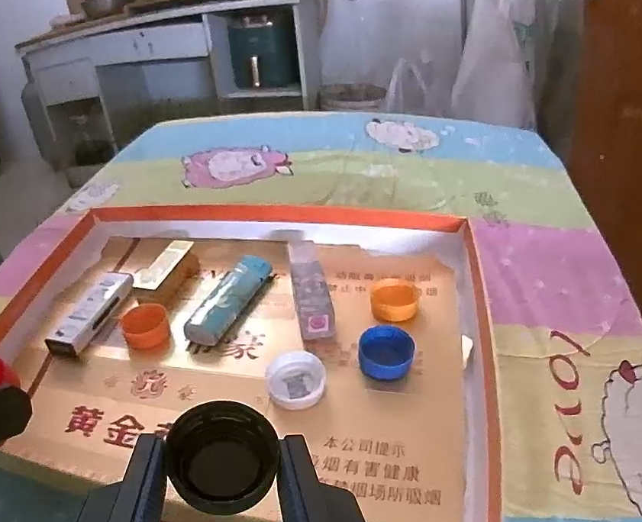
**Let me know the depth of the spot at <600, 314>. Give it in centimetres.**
29.5 cm

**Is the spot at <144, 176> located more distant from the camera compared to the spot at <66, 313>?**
Yes

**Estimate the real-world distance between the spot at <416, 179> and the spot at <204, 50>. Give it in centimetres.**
140.5 cm

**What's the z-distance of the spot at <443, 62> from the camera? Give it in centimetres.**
175.6 cm

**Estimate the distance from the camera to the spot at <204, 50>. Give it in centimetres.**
156.7 cm

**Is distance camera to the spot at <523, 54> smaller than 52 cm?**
No

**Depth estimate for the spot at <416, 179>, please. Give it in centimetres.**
44.7 cm

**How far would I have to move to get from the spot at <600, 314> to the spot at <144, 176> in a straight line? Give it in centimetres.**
45.6 cm

